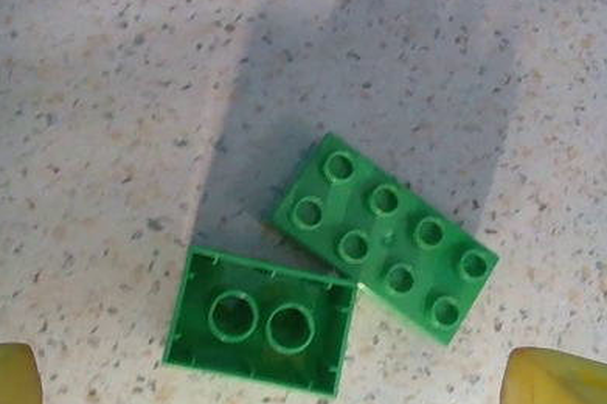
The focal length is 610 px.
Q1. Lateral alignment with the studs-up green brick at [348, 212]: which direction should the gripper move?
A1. Right

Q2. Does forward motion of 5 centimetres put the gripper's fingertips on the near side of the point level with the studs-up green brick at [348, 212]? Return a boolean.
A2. True

